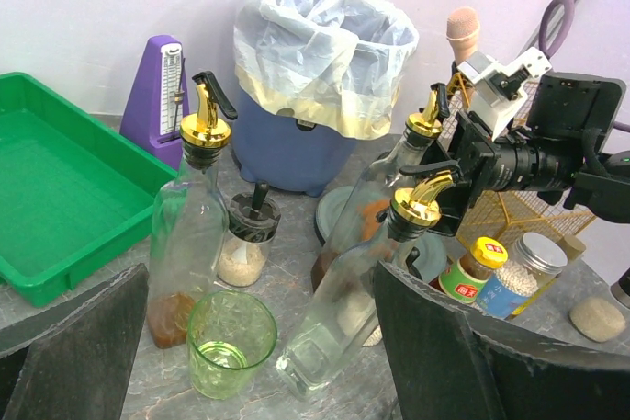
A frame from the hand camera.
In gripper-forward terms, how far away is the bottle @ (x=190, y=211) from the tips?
4.8 in

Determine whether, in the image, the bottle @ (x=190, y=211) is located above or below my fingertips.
above

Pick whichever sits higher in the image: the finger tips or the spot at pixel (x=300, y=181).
the spot at pixel (x=300, y=181)

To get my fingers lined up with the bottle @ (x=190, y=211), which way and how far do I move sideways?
left by 2.2 in

